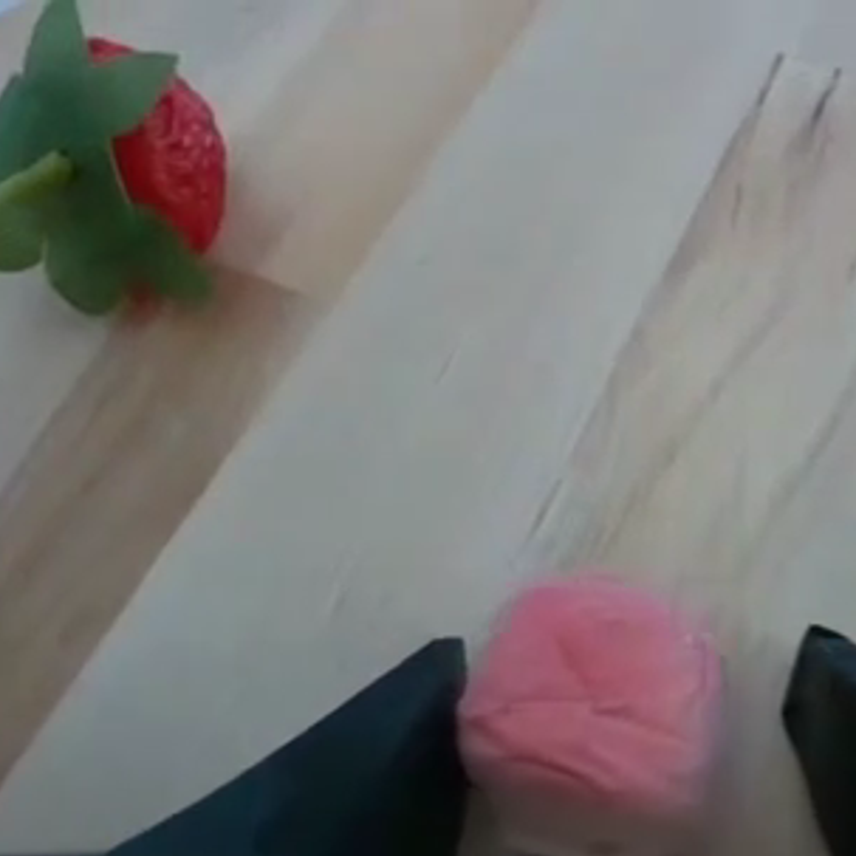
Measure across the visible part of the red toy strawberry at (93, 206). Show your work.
Physical size ~ 3.5 cm
Endpoints: (67, 298), (137, 53)
Size in the image = sqrt((137 - 67)**2 + (298 - 53)**2) = 255 px
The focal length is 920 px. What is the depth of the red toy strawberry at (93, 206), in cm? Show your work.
Depth = focal length * physical size / size in the image = 920 * 3.5 / 255 = 12.6 cm
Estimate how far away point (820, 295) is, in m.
0.13
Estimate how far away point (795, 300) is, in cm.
13.4
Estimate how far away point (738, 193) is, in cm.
14.3
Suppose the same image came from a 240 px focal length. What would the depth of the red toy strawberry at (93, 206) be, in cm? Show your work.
Depth = focal length * physical size / size in the image = 240 * 3.5 / 255 = 3.3 cm
